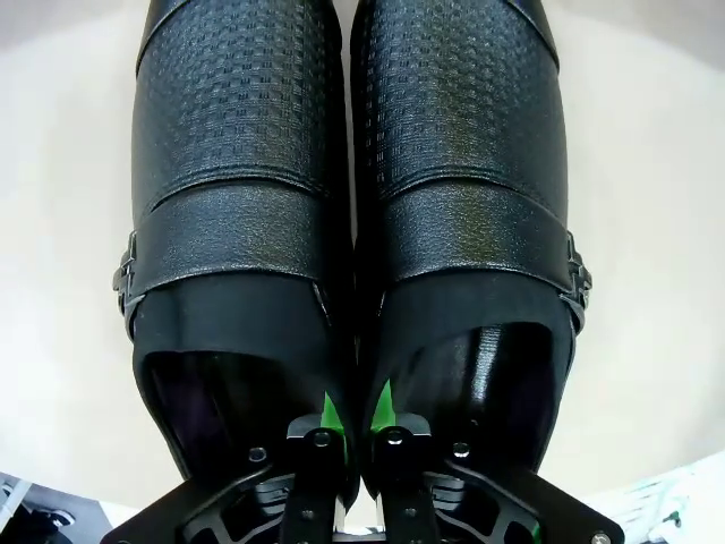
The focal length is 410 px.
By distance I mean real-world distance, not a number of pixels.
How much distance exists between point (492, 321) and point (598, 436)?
21.5 centimetres

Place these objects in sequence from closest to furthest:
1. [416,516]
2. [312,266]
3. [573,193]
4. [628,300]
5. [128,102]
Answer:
[416,516] → [312,266] → [128,102] → [573,193] → [628,300]

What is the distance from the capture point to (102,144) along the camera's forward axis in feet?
0.526

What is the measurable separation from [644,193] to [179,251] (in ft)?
0.726

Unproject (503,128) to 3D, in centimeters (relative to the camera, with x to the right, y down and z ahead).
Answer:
(4.3, -4.5, 11.3)

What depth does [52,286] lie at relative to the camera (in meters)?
0.181

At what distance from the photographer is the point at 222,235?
0.332 ft

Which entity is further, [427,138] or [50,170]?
[50,170]

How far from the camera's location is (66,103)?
15.1cm

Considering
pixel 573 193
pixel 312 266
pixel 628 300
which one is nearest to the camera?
pixel 312 266

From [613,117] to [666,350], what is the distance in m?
0.159

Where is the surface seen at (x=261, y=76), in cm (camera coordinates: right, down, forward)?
(-3.0, -6.0, 11.0)

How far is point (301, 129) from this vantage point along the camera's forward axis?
114mm

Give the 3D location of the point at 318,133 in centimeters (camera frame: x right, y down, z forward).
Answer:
(-1.3, -4.4, 11.8)

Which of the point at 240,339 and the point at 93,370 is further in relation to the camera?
the point at 93,370

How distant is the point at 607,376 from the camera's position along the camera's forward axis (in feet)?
0.724

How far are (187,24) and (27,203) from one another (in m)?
0.139

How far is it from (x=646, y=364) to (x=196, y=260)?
0.875ft

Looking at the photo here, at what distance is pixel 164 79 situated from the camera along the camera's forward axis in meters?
0.113

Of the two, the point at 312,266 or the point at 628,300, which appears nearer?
the point at 312,266

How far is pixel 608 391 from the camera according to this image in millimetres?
225

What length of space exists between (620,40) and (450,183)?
0.153 m

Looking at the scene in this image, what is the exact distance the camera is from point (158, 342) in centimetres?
9.8
